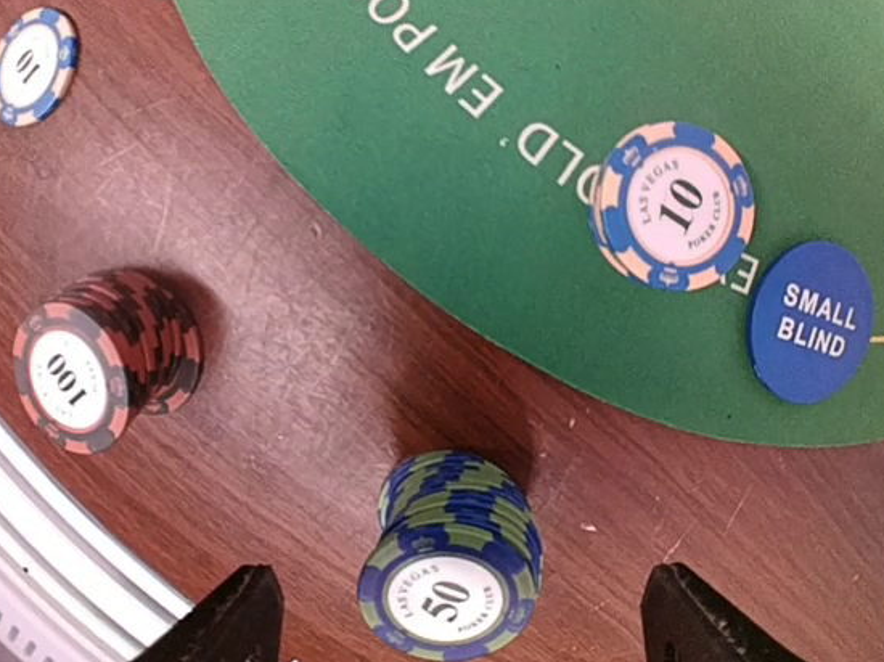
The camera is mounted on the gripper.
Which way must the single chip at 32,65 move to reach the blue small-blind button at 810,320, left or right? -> Right
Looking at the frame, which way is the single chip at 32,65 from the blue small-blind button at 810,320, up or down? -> Up
